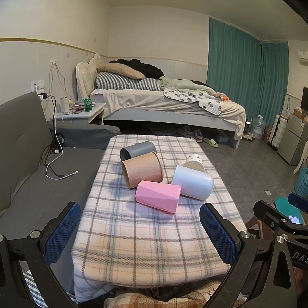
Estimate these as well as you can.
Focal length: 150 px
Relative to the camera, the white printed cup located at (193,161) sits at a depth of 0.398 metres.
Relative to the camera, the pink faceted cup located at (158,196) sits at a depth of 0.298 metres.
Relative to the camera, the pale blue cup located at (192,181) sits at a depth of 0.339 metres.
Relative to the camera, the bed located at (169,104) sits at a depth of 1.583 metres.
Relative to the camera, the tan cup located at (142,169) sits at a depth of 0.349 metres.
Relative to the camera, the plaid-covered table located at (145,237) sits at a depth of 0.260 metres.
